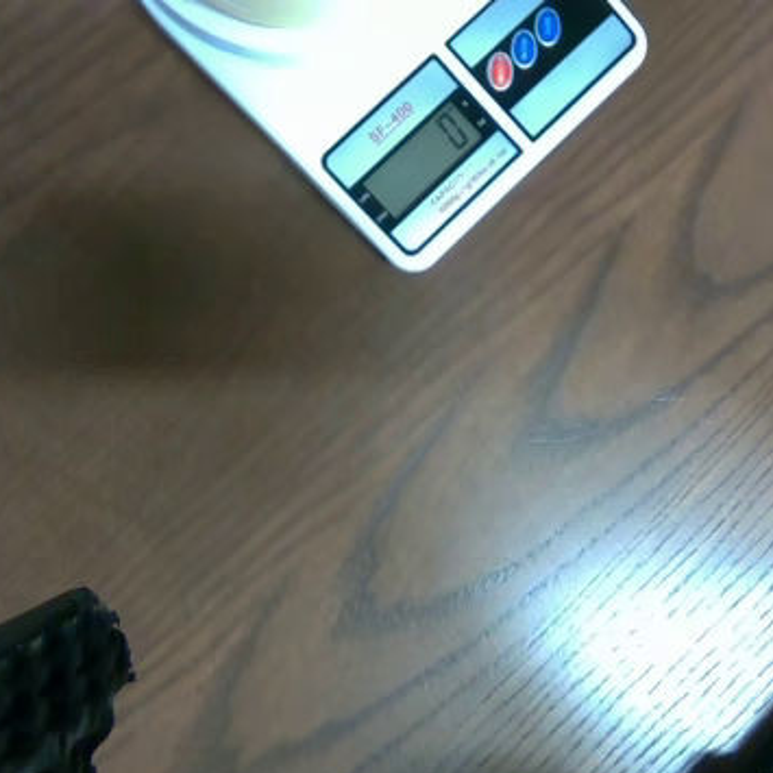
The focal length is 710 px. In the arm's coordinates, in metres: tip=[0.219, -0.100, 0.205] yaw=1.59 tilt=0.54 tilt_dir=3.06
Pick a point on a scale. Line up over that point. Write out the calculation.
Scale: at (419, 96)
Spot straight below the gripper: (434, 509)
Error right in the picture ≈ -0.009 m
Error up in the picture ≈ 0.173 m
Picture right, in the arm's axes = (cos(yaw), sin(yaw)) = (cos(1.59), sin(1.59)) = (-0.019, 1.000)
Picture up, in the arm's axes = (-sin(yaw), cos(yaw)) = (-1.000, -0.019)
Move = error right × picture right + error up × picture up = -0.009 × (-0.019, 1.000) + 0.173 × (-1.000, -0.019) = (-0.173, -0.012) m
New position = tip + move = (0.219, -0.100) + (-0.173, -0.012) = (0.046, -0.112) m
Length of the move = √((-0.173)² + (-0.012)²) = 0.173 m
Lined up to begin with (within 0.02 m)? 0.173 ≥ 0.02, so no
